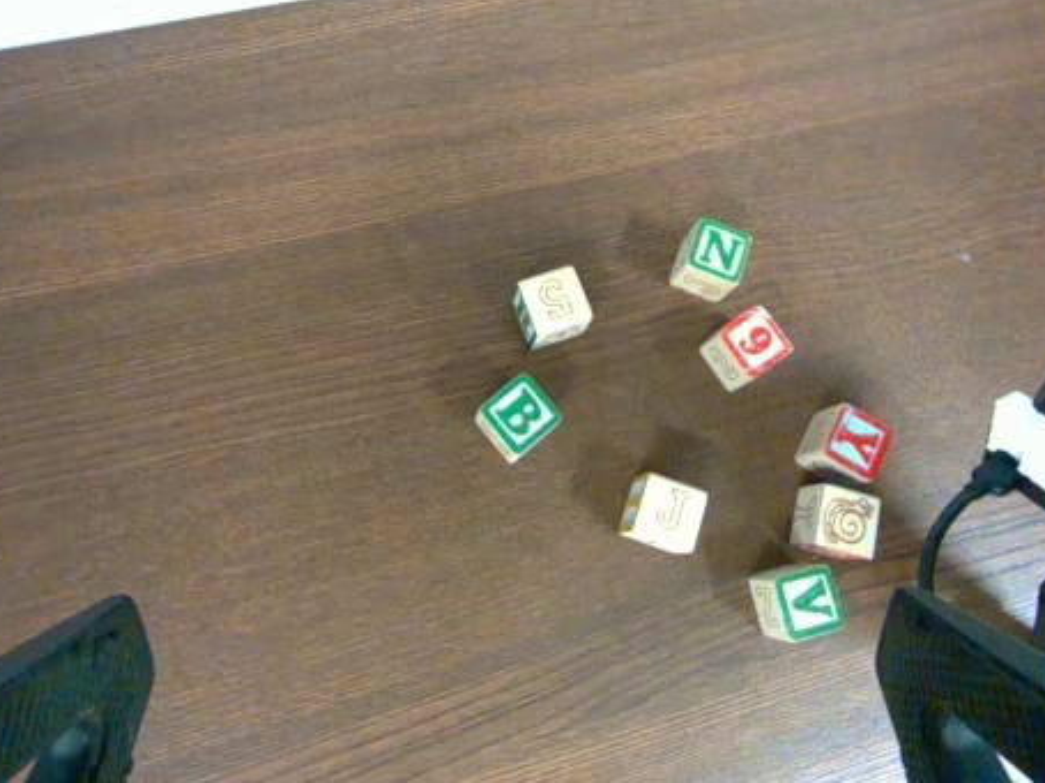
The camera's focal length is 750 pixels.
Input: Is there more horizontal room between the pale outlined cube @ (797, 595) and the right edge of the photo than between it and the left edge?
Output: no
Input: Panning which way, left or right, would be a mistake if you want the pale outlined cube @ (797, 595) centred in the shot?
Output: left
